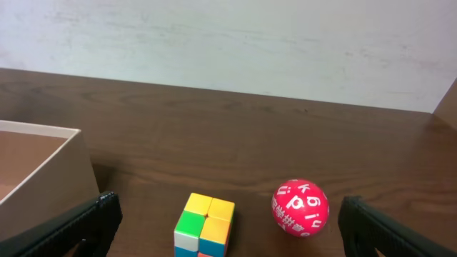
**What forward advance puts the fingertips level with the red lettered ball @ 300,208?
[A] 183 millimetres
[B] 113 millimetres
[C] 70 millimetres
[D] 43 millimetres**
B

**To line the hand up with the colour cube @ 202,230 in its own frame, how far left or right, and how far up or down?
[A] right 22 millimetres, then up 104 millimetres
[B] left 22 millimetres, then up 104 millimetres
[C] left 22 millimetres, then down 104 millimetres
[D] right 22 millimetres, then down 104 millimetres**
C

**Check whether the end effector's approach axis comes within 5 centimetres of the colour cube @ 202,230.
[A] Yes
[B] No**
B

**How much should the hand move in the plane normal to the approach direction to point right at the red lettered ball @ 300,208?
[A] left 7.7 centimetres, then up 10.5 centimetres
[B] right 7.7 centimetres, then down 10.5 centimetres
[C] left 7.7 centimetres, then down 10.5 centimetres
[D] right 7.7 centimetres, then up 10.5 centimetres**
B

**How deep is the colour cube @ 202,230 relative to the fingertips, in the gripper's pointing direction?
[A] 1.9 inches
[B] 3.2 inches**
B

